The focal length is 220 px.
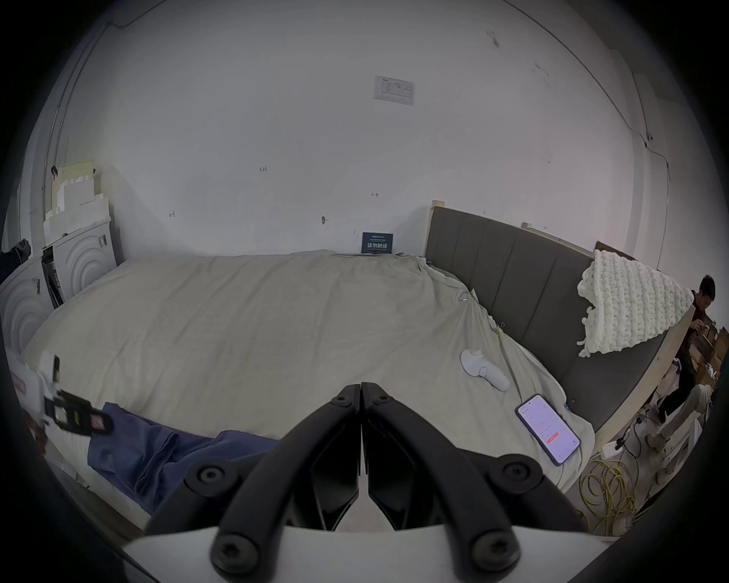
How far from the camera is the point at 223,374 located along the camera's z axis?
363 mm

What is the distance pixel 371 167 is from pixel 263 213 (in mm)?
629

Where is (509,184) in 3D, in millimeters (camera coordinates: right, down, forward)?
(992, -738, 1143)

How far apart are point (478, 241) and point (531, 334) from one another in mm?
385

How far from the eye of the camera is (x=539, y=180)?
44.87 inches

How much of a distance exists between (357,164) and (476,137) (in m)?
0.776

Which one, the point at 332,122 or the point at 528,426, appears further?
the point at 332,122

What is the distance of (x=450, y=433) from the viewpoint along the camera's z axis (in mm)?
302

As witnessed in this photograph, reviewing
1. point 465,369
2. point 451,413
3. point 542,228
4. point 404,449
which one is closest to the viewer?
point 404,449

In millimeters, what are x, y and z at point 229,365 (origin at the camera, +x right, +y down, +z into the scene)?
(-291, 157, 388)

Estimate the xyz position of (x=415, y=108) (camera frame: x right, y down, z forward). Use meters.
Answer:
(0.278, -1.013, 0.886)

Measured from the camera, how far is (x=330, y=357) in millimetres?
450

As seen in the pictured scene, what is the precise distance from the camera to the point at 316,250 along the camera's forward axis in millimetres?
1155

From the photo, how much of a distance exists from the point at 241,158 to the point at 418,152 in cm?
96.7

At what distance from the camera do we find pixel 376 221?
3.811 ft

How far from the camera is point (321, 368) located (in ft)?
1.384

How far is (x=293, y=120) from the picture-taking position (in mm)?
843

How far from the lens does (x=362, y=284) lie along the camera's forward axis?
30.61 inches

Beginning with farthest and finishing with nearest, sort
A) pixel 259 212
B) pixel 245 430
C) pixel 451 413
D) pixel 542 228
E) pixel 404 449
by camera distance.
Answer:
pixel 542 228 → pixel 259 212 → pixel 451 413 → pixel 245 430 → pixel 404 449

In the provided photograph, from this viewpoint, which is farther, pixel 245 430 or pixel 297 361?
pixel 297 361

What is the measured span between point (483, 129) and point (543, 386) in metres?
1.418

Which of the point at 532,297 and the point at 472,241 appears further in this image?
the point at 472,241

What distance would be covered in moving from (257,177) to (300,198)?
27.4 cm
